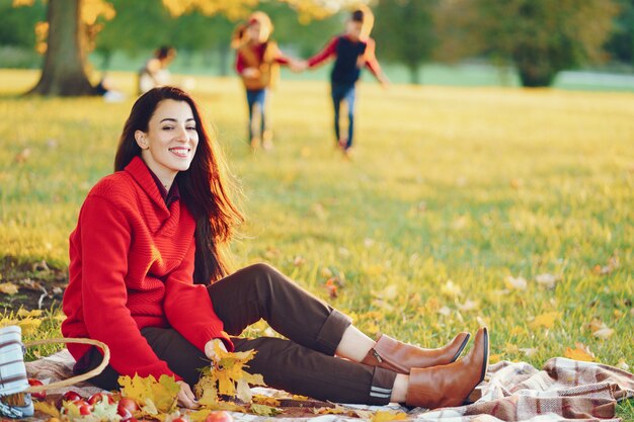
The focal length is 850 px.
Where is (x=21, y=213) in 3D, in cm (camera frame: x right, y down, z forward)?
(-221, 2, 634)

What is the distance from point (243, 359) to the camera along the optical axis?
3125 millimetres

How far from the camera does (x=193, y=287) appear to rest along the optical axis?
135 inches

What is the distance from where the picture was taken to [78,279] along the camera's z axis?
326 cm

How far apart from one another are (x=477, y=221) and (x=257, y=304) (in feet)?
14.3

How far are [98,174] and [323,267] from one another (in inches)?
151

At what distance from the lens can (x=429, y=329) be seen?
14.8 feet

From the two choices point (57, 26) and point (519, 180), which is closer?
point (519, 180)

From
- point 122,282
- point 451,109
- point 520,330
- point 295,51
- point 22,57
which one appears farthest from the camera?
point 295,51

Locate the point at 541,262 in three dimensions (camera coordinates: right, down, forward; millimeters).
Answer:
(1577, 363, 5953)

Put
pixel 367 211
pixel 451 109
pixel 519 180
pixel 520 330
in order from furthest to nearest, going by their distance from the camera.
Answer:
pixel 451 109 → pixel 519 180 → pixel 367 211 → pixel 520 330

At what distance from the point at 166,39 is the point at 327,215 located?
129 ft

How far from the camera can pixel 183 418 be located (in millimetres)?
2797

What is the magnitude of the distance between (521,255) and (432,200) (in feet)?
7.47

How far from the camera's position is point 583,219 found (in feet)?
24.0

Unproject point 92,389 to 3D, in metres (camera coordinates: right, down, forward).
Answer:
(-0.88, 0.70, 3.34)

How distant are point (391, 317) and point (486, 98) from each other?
75.4 ft

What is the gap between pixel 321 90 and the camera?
101ft

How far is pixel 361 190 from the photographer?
8.80 metres

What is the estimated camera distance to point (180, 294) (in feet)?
11.1

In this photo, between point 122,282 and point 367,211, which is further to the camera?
point 367,211

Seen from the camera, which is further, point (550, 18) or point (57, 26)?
point (550, 18)

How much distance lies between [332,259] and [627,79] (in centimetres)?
4490
